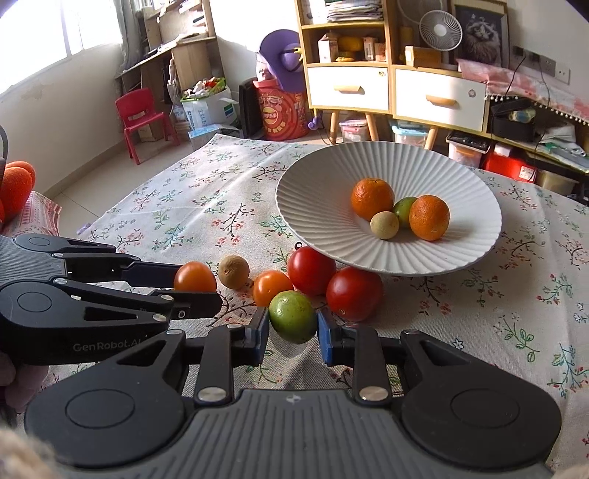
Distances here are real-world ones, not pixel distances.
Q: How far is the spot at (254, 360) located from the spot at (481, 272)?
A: 0.197 m
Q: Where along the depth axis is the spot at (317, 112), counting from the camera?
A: Depth: 1.177 m.
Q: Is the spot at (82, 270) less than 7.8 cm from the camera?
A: No
